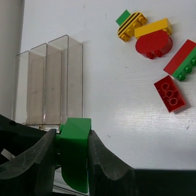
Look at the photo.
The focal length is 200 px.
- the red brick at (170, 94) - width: 3 cm.
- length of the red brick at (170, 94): 6 cm.
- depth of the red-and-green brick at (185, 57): 33 cm.
